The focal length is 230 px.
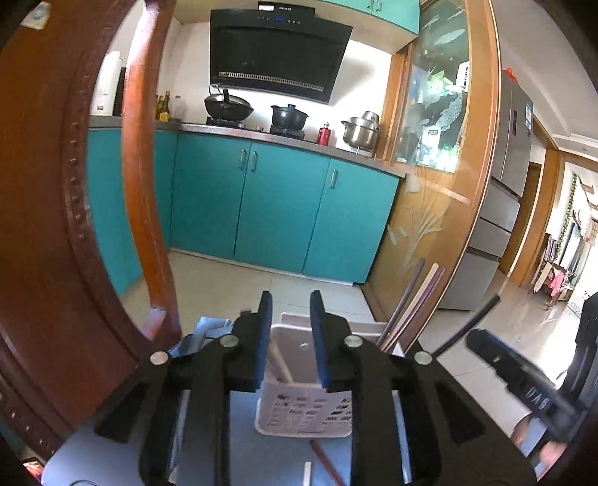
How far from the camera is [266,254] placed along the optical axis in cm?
134.9

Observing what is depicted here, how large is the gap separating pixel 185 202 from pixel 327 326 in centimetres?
130.4

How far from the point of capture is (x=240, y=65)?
1220mm

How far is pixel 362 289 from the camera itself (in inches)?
56.76

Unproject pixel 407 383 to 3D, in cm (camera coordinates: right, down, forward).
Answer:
(4.2, 5.0, 6.2)

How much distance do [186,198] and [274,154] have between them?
1.820 ft

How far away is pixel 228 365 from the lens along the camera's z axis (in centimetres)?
6.9

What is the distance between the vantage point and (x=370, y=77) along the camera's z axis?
1377 mm

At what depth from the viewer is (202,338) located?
1.092ft

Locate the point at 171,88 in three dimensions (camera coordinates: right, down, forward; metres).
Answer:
(-0.930, -1.204, 1.334)

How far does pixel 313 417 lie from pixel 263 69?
68.13 inches

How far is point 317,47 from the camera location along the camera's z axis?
106.2 centimetres

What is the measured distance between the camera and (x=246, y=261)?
1.366 m

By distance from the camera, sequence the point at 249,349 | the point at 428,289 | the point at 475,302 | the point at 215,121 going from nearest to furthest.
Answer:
the point at 249,349 < the point at 428,289 < the point at 215,121 < the point at 475,302

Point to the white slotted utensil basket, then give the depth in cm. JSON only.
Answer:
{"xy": [303, 411], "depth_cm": 19.0}

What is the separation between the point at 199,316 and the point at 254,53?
160.8cm

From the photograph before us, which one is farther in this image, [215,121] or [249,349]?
[215,121]

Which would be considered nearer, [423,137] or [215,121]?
[423,137]
